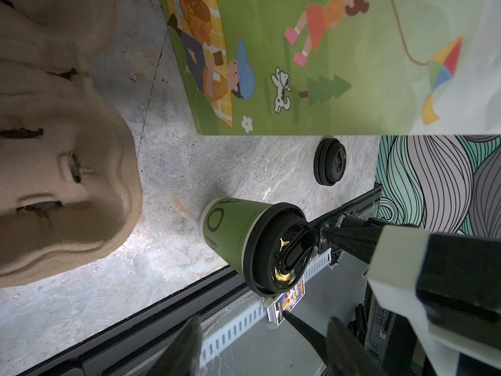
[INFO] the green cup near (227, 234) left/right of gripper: left
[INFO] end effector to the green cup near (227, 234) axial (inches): 4.9
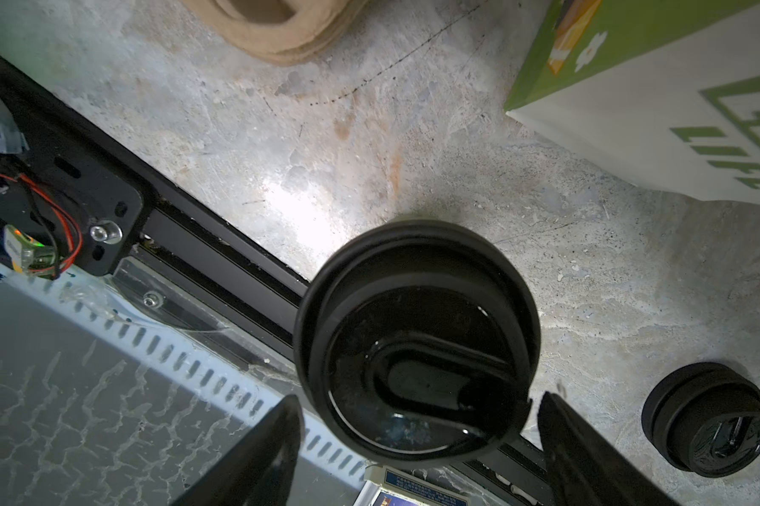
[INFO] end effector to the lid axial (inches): 0.2
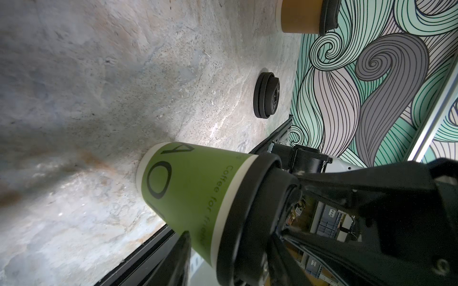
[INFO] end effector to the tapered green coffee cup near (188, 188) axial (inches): 0.9
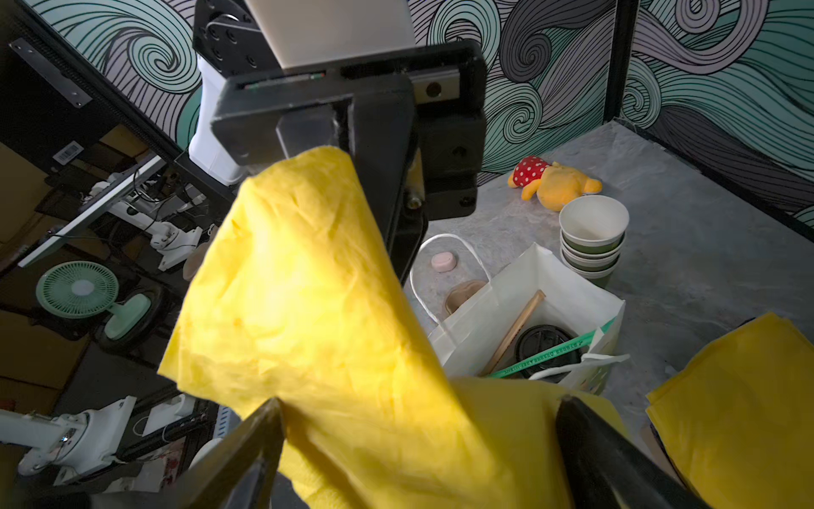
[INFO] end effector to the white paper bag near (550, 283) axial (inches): 9.9
